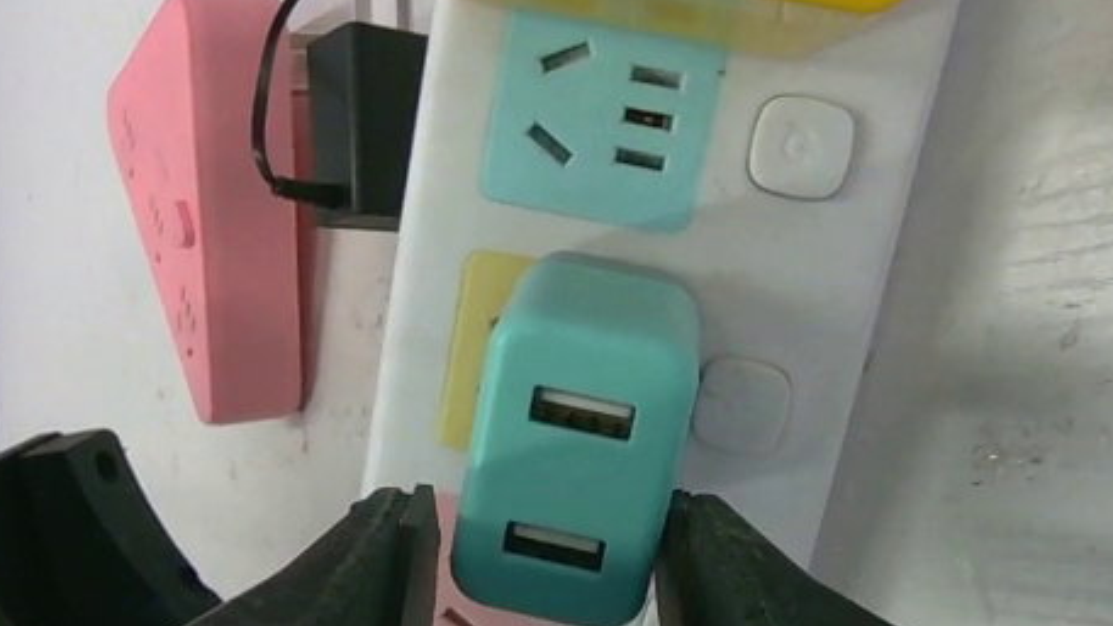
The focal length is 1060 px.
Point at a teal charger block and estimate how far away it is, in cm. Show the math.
Location: (588, 395)
Edge pixels: (539, 618), (615, 263)
Apparent size = sqrt((615 - 539)^2 + (618 - 263)^2) = 363 px
True size: about 4.9 cm
Depth = focal length * true size / apparent size = 1060 * 4.9 / 363 = 14.3 cm
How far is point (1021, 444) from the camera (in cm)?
17.1
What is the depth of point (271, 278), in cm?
33.0
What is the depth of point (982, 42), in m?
0.174
